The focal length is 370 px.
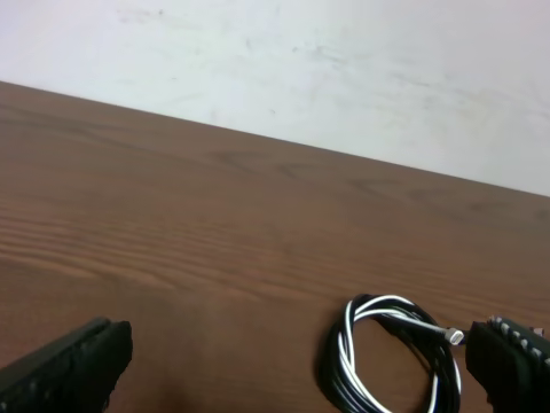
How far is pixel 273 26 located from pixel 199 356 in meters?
0.425

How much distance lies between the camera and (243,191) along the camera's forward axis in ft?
1.476

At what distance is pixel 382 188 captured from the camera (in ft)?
1.749

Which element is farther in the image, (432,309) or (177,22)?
(177,22)

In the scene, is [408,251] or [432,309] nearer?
[432,309]

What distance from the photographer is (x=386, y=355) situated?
0.954 ft

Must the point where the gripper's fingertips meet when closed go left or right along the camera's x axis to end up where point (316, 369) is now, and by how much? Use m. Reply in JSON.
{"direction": "right", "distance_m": 0.025}

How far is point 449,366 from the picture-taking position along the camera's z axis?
27.5 centimetres

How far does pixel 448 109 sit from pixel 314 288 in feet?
1.302

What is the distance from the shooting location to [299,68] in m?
0.531

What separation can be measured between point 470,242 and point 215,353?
35.7 cm

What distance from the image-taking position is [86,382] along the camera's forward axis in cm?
8.3

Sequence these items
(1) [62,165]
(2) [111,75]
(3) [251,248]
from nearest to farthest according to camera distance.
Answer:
(3) [251,248]
(1) [62,165]
(2) [111,75]

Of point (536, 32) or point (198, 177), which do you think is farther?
point (536, 32)

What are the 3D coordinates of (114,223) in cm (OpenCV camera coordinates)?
(-14.9, 1.6, 35.8)

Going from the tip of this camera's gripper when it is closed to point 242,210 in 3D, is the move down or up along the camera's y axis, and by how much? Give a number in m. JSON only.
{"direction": "up", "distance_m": 0.029}

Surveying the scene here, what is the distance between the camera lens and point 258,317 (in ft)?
0.985

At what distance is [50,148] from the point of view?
0.440 m

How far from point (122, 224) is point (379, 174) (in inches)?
14.76

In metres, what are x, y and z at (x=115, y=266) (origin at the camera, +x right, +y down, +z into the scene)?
(-0.130, 0.049, 0.315)

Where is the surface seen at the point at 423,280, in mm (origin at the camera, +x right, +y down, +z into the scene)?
(156, 78, 380)

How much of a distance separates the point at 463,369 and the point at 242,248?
0.726ft

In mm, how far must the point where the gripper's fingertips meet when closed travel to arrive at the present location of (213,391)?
179

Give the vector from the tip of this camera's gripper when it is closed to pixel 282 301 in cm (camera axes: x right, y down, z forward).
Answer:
(0.1, 4.7, 22.5)

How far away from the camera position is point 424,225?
1.551 ft

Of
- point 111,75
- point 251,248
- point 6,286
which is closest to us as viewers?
point 6,286

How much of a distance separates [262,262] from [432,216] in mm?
272
